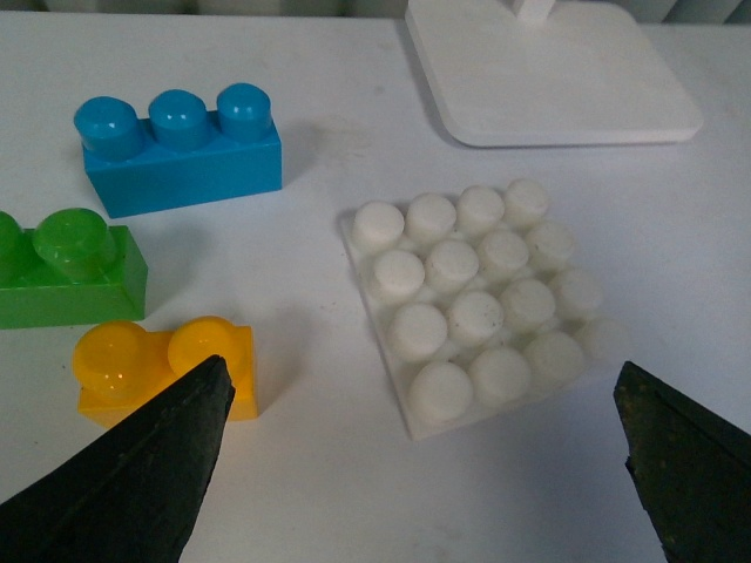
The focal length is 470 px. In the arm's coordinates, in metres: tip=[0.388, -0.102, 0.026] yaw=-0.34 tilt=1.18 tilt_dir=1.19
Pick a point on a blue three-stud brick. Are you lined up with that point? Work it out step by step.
Blue three-stud brick: pixel (177, 147)
Where the gripper would land if lowered straight down: (361, 508)
Offset right in the picture ~ -0.102 m
Offset up in the picture ~ 0.148 m
Picture right, in the arm's axes = (cos(yaw), sin(yaw)) = (cos(-0.34), sin(-0.34)) = (0.943, -0.333)
Picture up, in the arm's axes = (-sin(yaw), cos(yaw)) = (0.333, 0.943)
Move = offset right * picture right + offset up * picture up = -0.102 * (0.943, -0.333) + 0.148 * (0.333, 0.943) = (-0.047, 0.174) m
Goal = tip + move = (0.388, -0.102) + (-0.047, 0.174) = (0.341, 0.072) m
Distance to move = sqrt((-0.047)**2 + 0.174**2) = 0.180 m
Lined up (within 0.02 m)? 0.180 >= 0.02, so no
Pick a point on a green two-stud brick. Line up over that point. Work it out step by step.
Green two-stud brick: pixel (72, 269)
Where the gripper would land if lowered straight down: (361, 508)
Offset right in the picture ~ -0.124 m
Offset up in the picture ~ 0.070 m
Picture right, in the arm's axes = (cos(yaw), sin(yaw)) = (cos(-0.34), sin(-0.34)) = (0.943, -0.333)
Picture up, in the arm's axes = (-sin(yaw), cos(yaw)) = (0.333, 0.943)
Move = offset right * picture right + offset up * picture up = -0.124 * (0.943, -0.333) + 0.070 * (0.333, 0.943) = (-0.094, 0.107) m
Goal = tip + move = (0.388, -0.102) + (-0.094, 0.107) = (0.294, 0.005) m
Distance to move = sqrt((-0.094)**2 + 0.107**2) = 0.142 m
Lined up before moving (within 0.02 m)? 0.142 >= 0.02, so no
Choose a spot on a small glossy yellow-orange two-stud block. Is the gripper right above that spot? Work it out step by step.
Small glossy yellow-orange two-stud block: pixel (166, 371)
Where the gripper would land if lowered straight down: (361, 508)
Offset right in the picture ~ -0.081 m
Offset up in the picture ~ 0.034 m
Picture right, in the arm's axes = (cos(yaw), sin(yaw)) = (cos(-0.34), sin(-0.34)) = (0.943, -0.333)
Picture up, in the arm's axes = (-sin(yaw), cos(yaw)) = (0.333, 0.943)
Move = offset right * picture right + offset up * picture up = -0.081 * (0.943, -0.333) + 0.034 * (0.333, 0.943) = (-0.065, 0.059) m
Goal = tip + move = (0.388, -0.102) + (-0.065, 0.059) = (0.323, -0.043) m
Distance to move = sqrt((-0.065)**2 + 0.059**2) = 0.088 m
Lined up (within 0.02 m)? 0.088 >= 0.02, so no
